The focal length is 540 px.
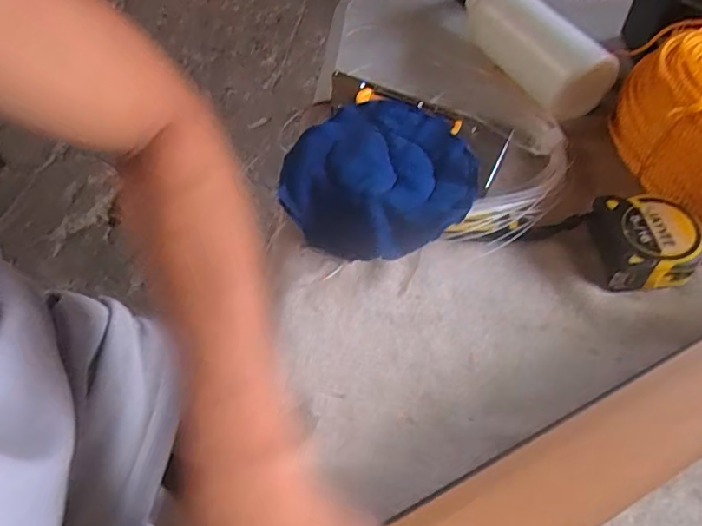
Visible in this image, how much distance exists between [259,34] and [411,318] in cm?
191.6

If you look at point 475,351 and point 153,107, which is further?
point 475,351

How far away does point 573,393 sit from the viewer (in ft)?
1.139

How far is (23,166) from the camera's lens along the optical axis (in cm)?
158.5

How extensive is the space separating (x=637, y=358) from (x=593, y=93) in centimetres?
25.1

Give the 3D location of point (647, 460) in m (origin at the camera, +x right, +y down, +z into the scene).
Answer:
(0.158, 0.105, 0.295)

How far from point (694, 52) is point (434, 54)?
0.782ft

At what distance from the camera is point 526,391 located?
0.352 metres

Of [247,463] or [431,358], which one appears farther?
[431,358]

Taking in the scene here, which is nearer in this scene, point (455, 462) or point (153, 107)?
point (153, 107)

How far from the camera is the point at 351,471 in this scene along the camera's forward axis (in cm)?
31.6

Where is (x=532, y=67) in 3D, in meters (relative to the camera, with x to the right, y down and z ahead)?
(0.171, -0.185, 0.503)

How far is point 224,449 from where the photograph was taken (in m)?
0.252

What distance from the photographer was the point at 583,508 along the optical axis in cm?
28.1

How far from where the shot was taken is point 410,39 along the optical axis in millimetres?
598

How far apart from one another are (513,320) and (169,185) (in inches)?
9.70

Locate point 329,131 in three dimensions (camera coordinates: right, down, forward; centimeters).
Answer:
(-1.8, -11.2, 45.5)

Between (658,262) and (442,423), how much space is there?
0.183m

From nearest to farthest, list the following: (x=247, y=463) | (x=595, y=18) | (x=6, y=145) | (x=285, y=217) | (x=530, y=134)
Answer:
(x=247, y=463), (x=285, y=217), (x=530, y=134), (x=595, y=18), (x=6, y=145)

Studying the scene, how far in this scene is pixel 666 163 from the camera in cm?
40.7

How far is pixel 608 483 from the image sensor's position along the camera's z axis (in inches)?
11.34

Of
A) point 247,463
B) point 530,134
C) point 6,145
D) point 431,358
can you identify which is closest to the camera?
point 247,463

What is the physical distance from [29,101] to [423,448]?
10.79 inches
